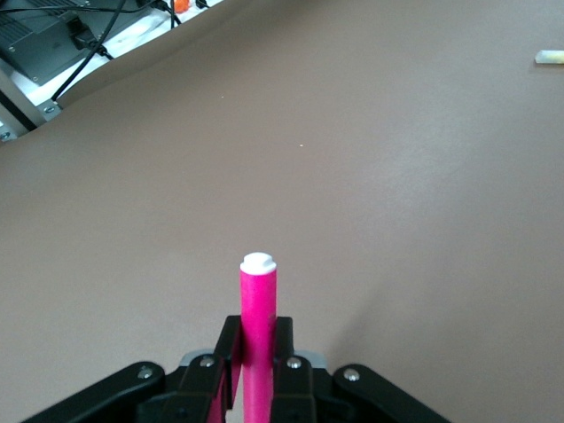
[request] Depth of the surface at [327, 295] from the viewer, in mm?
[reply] about 324 mm
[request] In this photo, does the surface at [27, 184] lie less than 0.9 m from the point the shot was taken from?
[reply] yes
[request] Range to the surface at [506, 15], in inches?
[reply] about 20.0 in
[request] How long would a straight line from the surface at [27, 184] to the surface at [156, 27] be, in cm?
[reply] about 32.7 cm
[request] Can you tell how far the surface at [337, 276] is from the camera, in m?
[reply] about 0.332 m
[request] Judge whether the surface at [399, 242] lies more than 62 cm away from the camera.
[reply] no
